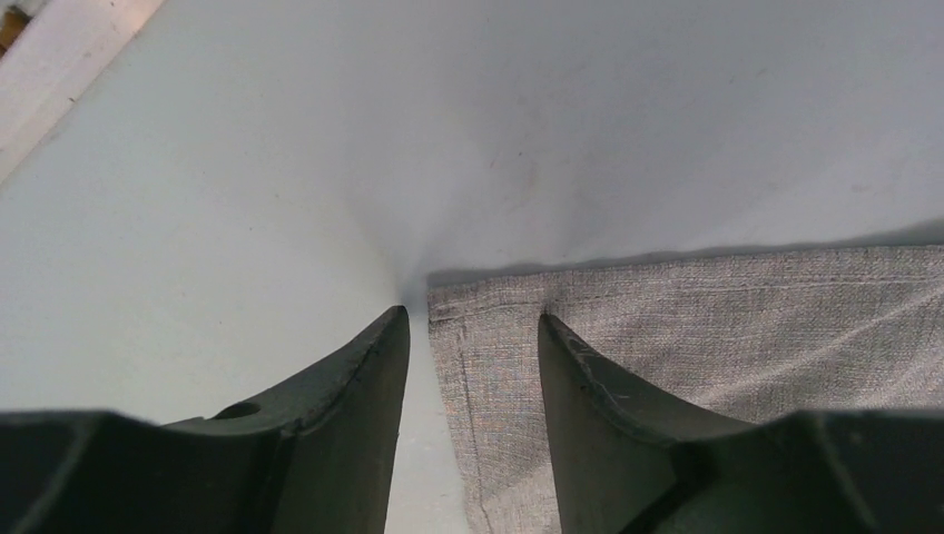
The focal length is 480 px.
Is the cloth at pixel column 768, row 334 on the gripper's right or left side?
For the cloth at pixel column 768, row 334, it's right.
